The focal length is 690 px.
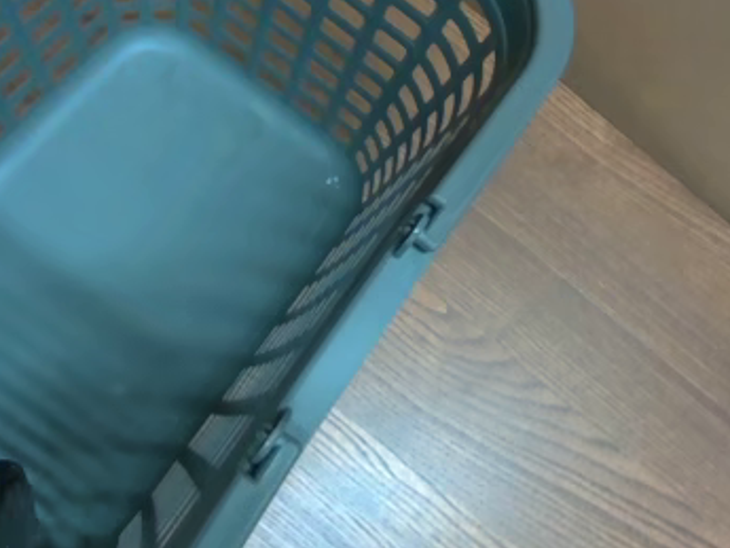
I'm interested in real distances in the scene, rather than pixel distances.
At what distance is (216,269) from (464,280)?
20.6cm

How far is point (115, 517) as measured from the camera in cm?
45.8

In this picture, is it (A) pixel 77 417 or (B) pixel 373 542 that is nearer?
(A) pixel 77 417

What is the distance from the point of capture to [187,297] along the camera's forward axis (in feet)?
1.65

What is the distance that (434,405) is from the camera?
551 millimetres

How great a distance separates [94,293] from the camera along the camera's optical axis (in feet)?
1.61

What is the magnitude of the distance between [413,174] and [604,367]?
322 millimetres

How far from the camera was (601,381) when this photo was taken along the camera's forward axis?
0.59 metres

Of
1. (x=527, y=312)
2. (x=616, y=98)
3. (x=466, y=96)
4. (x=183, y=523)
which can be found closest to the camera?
(x=183, y=523)

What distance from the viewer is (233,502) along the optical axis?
0.771 ft

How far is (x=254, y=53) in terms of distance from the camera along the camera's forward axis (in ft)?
1.70

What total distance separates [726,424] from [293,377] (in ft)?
1.63

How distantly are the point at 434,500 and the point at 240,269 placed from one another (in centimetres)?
23.1

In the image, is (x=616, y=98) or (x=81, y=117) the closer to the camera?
(x=81, y=117)

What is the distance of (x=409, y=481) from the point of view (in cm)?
53.2

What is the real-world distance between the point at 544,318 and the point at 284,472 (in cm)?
39.6

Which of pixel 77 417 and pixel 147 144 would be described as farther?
pixel 147 144

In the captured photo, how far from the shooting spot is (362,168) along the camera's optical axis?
535 millimetres

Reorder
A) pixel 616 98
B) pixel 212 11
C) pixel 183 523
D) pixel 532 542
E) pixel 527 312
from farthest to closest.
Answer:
pixel 616 98 → pixel 527 312 → pixel 532 542 → pixel 212 11 → pixel 183 523

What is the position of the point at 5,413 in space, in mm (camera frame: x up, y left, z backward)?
(-92, 238, -461)

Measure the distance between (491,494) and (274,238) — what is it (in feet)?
0.86

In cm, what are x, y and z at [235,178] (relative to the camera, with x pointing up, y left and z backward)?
(7.4, 9.9, -53.3)

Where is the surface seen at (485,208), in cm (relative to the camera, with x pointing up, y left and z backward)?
(5.8, -10.7, -60.4)
